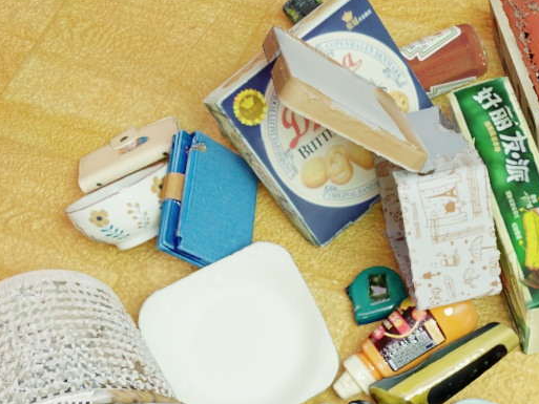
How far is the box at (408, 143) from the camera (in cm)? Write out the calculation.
Endpoints: (277, 28), (460, 301)
Physical size ≈ 28.7 cm
Apparent size = sqrt((460 - 277)^2 + (301 - 28)^2) = 329 px
Focal length ≈ 960 px
Depth = focal length * physical size / apparent size = 960 * 28.7 / 329 = 83.7 cm
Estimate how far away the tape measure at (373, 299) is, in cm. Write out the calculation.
Endpoints: (350, 300), (404, 284)
Physical size ≈ 5.4 cm
Apparent size = sqrt((404 - 350)^2 + (300 - 284)^2) = 56 px
Depth = focal length * physical size / apparent size = 960 * 5.4 / 56 = 92.6 cm
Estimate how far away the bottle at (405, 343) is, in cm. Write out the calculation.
Endpoints: (331, 386), (471, 302)
Physical size ≈ 15.1 cm
Apparent size = sqrt((471 - 331)^2 + (386 - 302)^2) = 163 px
Depth = focal length * physical size / apparent size = 960 * 15.1 / 163 = 88.9 cm
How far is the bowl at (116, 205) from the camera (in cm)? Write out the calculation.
Endpoints: (66, 215), (167, 169)
Physical size ≈ 11.2 cm
Apparent size = sqrt((167 - 66)^2 + (215 - 169)^2) = 111 px
Depth = focal length * physical size / apparent size = 960 * 11.2 / 111 = 96.9 cm
